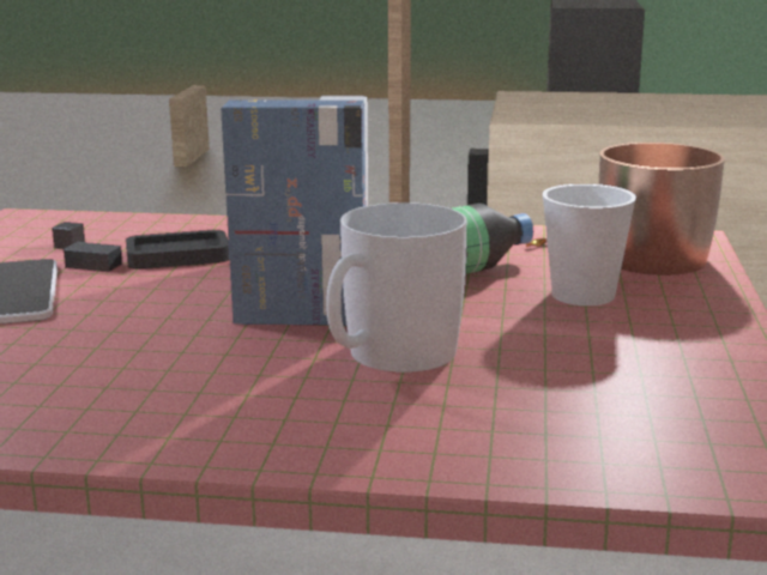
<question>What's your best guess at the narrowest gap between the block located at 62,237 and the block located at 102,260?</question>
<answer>approx. 3.5 cm</answer>
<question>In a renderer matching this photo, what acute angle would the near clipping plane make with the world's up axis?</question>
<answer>approx. 20°</answer>
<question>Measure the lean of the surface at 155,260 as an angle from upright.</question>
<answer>approx. 0°</answer>
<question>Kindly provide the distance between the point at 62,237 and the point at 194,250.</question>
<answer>approx. 15.5 cm</answer>
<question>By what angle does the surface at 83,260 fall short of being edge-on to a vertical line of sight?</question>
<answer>approx. 0°</answer>
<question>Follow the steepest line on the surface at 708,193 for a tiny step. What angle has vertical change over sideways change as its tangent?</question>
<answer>approx. 89°</answer>
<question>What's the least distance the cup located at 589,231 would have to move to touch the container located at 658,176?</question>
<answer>approx. 3.8 cm</answer>
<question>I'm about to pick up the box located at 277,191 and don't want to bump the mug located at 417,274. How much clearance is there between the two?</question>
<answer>approx. 1.4 cm</answer>
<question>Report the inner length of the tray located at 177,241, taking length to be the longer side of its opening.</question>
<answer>approx. 8.5 cm</answer>
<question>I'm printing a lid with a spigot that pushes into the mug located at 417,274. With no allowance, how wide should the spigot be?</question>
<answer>approx. 9.4 cm</answer>
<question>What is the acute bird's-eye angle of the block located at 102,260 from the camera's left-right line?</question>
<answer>approx. 16°</answer>
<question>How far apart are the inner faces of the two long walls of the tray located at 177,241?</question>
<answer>approx. 5.0 cm</answer>
